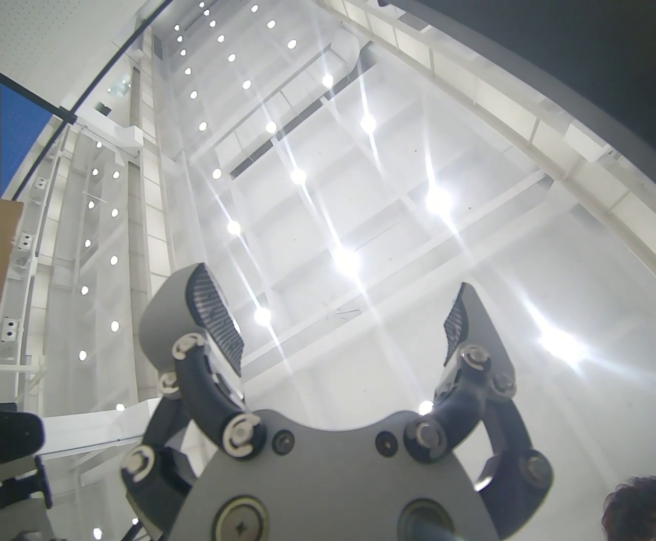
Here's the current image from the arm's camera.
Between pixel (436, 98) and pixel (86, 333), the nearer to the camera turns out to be pixel (436, 98).
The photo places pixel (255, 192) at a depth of 8.1 m.
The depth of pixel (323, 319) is 6.6 m.
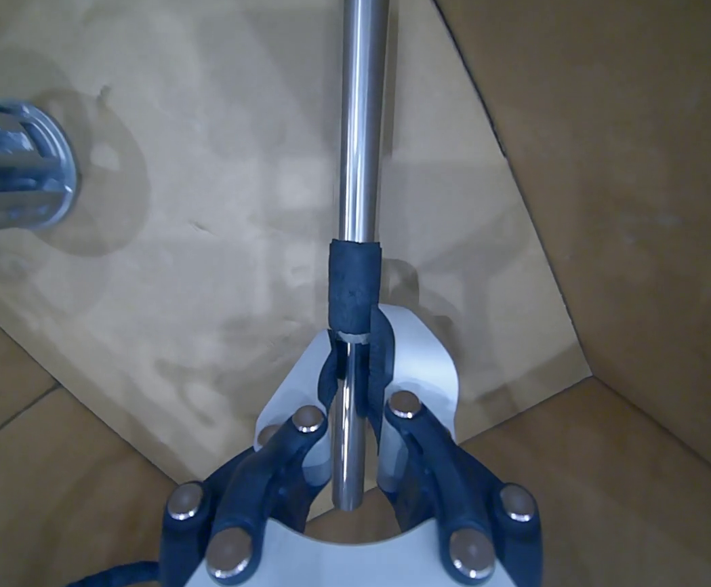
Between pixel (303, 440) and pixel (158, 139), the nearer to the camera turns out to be pixel (303, 440).
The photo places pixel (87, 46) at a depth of 0.1 m.
